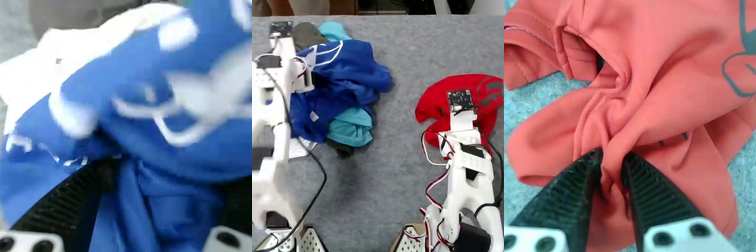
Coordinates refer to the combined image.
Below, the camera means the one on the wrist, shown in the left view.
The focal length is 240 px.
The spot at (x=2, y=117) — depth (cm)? Approx. 18.1 centimetres.
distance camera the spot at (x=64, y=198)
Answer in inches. Approx. 3.8 inches.
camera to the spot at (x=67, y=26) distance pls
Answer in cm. Approx. 18.1 centimetres.
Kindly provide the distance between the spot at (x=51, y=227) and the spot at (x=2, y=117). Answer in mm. Approx. 127 millimetres.
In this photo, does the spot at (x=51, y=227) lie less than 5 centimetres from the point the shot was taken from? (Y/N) N.
